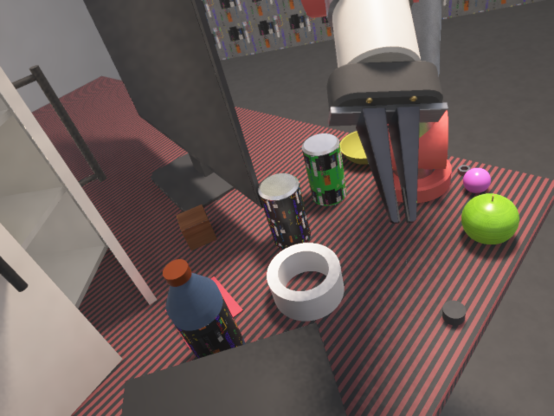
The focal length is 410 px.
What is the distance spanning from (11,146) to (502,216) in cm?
75.8

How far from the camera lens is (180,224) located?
0.735 meters

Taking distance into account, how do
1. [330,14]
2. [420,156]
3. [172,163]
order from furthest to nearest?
[172,163] → [420,156] → [330,14]

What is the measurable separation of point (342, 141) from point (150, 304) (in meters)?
0.491

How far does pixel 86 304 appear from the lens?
2.320ft

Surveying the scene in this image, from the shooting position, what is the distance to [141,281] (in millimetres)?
641

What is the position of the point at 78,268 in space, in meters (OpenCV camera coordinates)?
(-0.376, 0.114, 0.770)

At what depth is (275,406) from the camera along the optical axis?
406 mm

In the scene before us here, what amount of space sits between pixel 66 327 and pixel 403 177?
45.4 centimetres

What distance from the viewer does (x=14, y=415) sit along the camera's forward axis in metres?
0.487

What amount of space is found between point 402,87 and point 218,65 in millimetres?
294

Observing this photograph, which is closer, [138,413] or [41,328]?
[138,413]

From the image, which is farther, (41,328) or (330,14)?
(41,328)

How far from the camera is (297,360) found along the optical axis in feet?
1.436

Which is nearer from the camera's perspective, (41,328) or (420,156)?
(41,328)

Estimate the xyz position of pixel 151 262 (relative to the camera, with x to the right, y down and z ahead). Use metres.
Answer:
(-0.231, 0.100, 0.753)

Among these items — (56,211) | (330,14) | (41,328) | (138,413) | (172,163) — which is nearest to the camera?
(330,14)

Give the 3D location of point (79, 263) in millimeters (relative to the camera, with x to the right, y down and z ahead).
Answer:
(-379, 107, 779)

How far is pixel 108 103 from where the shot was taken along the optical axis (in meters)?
1.418

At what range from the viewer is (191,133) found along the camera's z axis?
0.779m

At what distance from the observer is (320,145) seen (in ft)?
2.293

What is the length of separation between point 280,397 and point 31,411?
1.072 ft

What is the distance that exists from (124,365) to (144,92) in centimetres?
58.1
